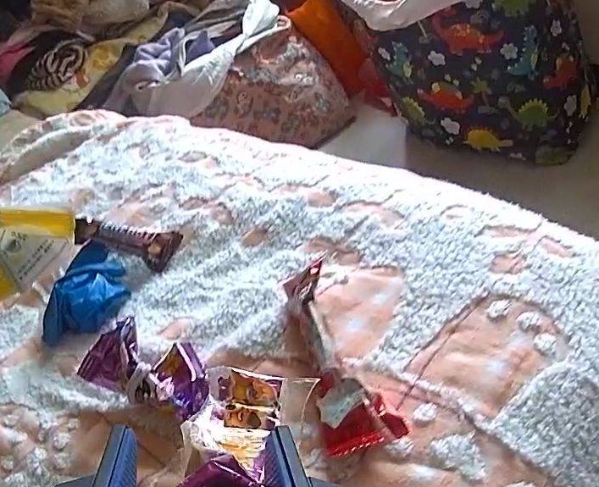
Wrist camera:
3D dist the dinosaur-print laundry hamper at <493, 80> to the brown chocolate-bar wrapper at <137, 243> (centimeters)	91
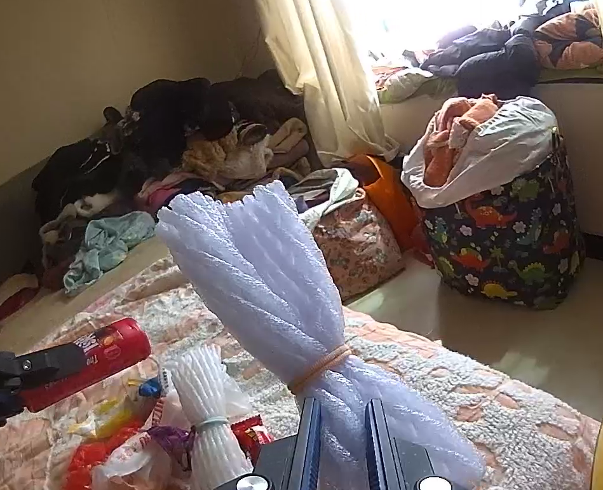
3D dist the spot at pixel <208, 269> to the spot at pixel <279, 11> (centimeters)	202
